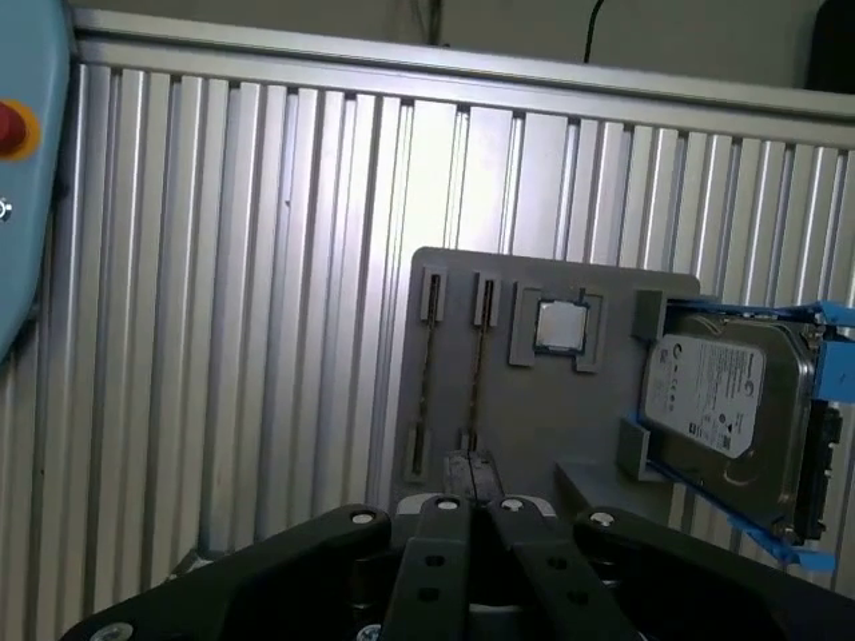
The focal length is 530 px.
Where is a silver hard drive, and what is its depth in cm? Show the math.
Location: (722, 402)
Edge pixels: (725, 508), (748, 318)
Size in the image = sqrt((748 - 725)^2 + (508 - 318)^2) = 191 px
Actual size: about 9.9 cm
Depth = focal length * actual size / size in the image = 530 * 9.9 / 191 = 27.5 cm
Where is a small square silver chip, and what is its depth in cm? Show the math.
Location: (560, 325)
Edge pixels: (558, 351), (564, 302)
Size in the image = sqrt((564 - 558)^2 + (351 - 302)^2) = 49 px
Actual size: about 3.4 cm
Depth = focal length * actual size / size in the image = 530 * 3.4 / 49 = 36.8 cm
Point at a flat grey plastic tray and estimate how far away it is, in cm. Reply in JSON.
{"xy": [535, 428], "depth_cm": 37.3}
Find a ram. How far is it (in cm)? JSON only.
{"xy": [474, 381], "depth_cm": 36.7}
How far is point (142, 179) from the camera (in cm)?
36.2
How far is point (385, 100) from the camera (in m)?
0.361
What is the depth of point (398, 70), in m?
0.362
